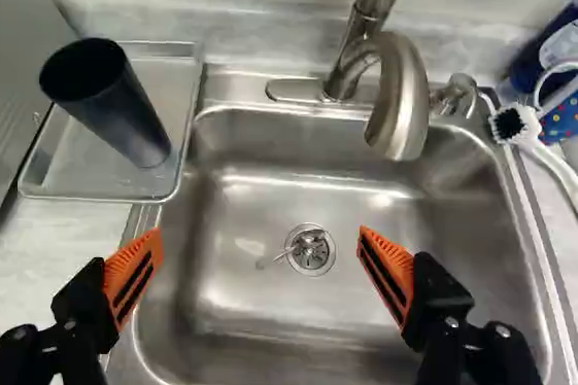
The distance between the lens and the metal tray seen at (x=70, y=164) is 39.0 centimeters.
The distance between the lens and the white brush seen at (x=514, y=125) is 39.4 centimeters.
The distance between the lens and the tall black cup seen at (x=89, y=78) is 29.0 centimeters.
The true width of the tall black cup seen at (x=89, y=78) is 7.9 centimeters.
